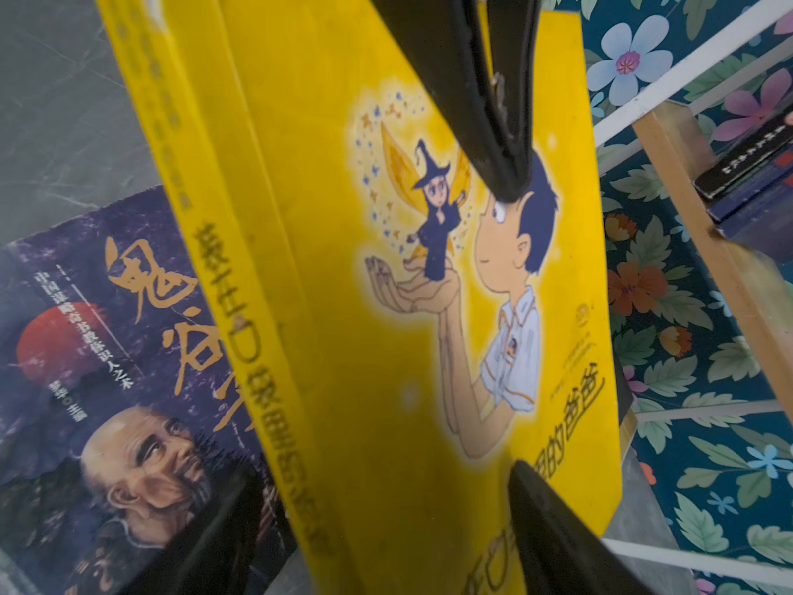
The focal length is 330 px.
**Is it true that advancing the gripper 5 inches would make its fingertips overshoot the purple paperback at (68, 422)?**
Yes

**Keeping the purple paperback at (68, 422) where it is, which way must the top yellow book at (408, 302) be moved to reach it, right or left?**
left

**In image coordinates, must the top yellow book at (408, 302) move up or down to reach the purple paperback at (68, 422)?**
down

**If the purple paperback at (68, 422) is the reference, is the top yellow book at (408, 302) closer to the camera or farther away?**
closer

